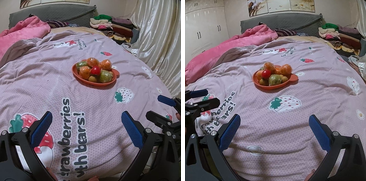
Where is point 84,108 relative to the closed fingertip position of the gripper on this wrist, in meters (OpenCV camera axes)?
(-0.009, 0.010, 0.070)

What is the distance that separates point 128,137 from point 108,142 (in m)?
0.049

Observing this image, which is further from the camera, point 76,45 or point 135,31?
point 135,31

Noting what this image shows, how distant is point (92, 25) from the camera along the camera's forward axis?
1.482 m

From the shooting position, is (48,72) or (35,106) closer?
(35,106)

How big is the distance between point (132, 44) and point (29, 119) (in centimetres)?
191.0

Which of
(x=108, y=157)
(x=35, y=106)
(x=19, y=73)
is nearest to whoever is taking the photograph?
(x=108, y=157)

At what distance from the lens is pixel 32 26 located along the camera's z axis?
850mm

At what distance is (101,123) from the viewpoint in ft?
0.600

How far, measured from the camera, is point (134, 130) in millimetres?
75

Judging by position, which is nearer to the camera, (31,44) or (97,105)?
(97,105)

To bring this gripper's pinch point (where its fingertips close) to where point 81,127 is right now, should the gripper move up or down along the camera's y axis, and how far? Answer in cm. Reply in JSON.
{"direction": "down", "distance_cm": 4.7}

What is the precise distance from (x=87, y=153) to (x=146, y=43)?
164.6 cm

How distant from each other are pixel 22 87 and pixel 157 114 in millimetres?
324

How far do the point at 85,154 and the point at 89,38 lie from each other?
2.570ft

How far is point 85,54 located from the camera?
0.386 m

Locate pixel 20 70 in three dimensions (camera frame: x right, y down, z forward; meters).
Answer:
(-0.247, -0.069, 0.220)

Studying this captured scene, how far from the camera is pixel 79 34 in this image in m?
0.689

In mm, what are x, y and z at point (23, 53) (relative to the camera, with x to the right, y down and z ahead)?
(-353, -195, 317)

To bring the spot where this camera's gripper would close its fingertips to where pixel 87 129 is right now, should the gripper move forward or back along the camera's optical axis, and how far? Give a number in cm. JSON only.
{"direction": "forward", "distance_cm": 3.9}

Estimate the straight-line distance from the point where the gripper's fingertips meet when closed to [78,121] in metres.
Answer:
0.062

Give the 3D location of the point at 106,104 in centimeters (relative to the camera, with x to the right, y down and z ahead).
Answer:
(4.2, 3.8, 22.1)

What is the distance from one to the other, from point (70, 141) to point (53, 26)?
1.705 meters

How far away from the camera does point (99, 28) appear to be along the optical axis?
52.50 inches

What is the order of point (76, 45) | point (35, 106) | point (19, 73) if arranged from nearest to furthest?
point (35, 106)
point (19, 73)
point (76, 45)

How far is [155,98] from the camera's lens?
270 millimetres

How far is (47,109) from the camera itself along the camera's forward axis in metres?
0.173
